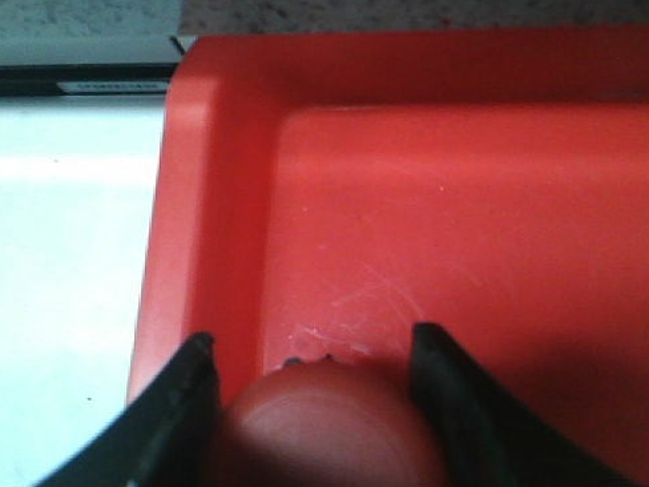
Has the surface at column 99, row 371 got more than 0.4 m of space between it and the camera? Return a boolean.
False
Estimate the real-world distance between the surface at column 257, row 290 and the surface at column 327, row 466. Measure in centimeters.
It comes to 10.0 cm.
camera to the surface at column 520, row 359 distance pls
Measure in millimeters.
Somewhere near 171 mm.
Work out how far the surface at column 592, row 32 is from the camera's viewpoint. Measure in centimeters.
Looks like 14.1 cm.
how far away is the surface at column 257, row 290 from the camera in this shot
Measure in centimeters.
The depth is 18.3 cm.
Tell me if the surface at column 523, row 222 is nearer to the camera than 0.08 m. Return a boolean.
False
